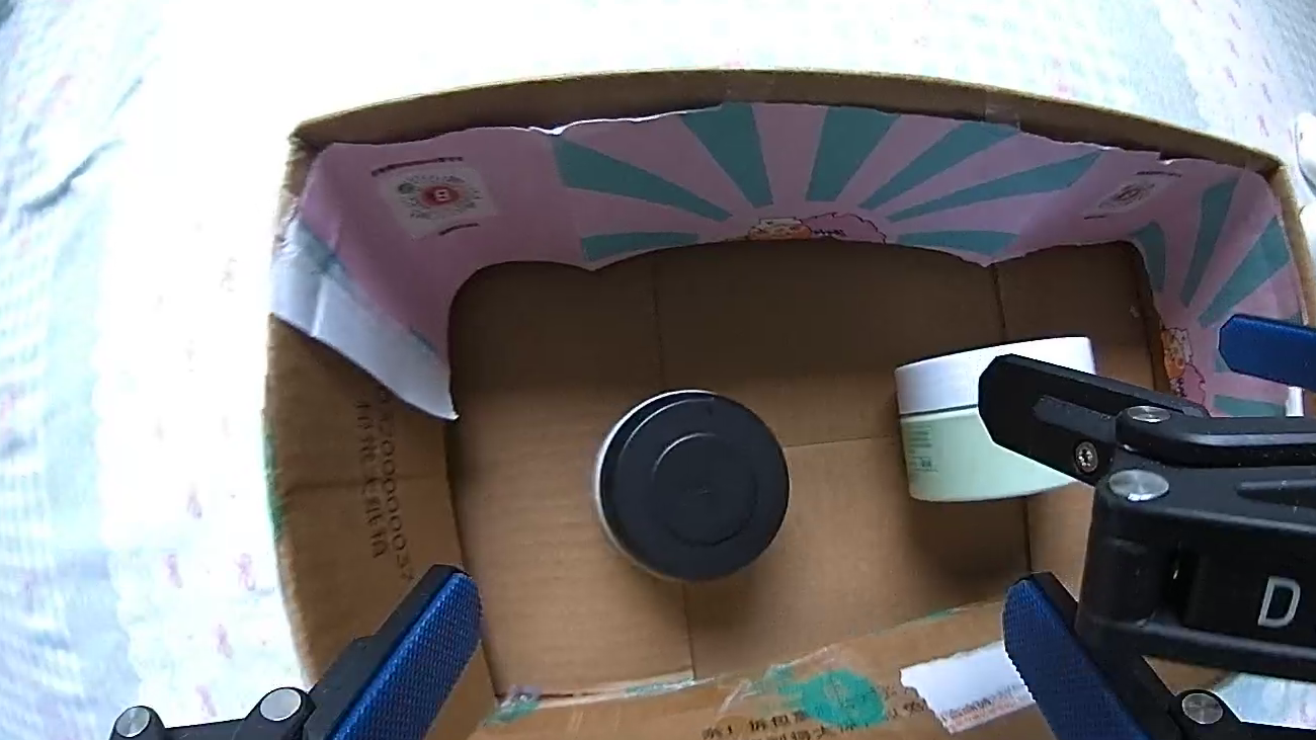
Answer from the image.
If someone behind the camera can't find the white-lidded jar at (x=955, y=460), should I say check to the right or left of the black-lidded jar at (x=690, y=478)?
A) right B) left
A)
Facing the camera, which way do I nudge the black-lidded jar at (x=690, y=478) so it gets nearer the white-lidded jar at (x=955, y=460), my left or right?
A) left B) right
A)
